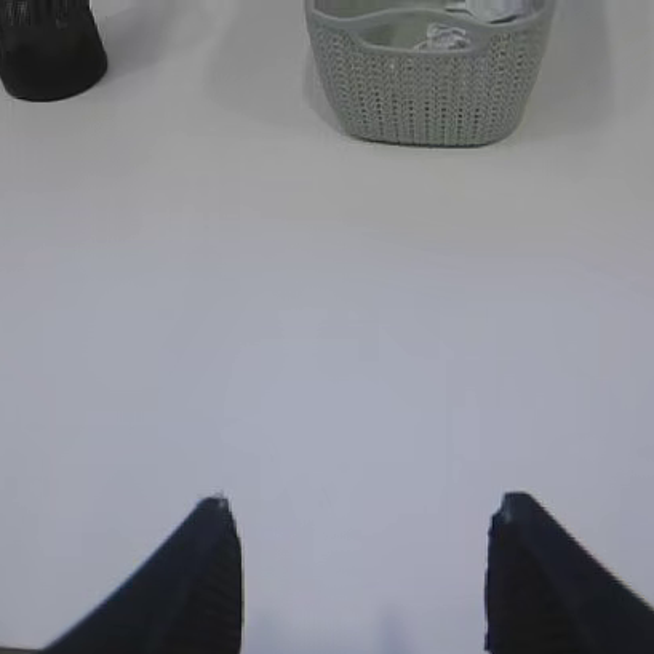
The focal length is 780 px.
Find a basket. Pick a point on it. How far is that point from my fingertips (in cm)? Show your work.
Where the fingertips would meet: at (358, 519), depth ~ 12.1 cm
Basket: at (392, 95), depth ~ 49.1 cm
Ahead = object depth - fingertip depth = 49.1 - 12.1 = 37.0 cm
Right of the fingertips ~ 1.7 cm
Down from the fingertips ~ -18.7 cm
Distance = sqrt(ahead**2 + right**2 + down**2) = sqrt(37.0**2 + 1.7**2 + (-18.7)**2) = 41.5 cm
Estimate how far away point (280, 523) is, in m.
0.369
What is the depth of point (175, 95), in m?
0.580
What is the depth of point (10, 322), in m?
0.454
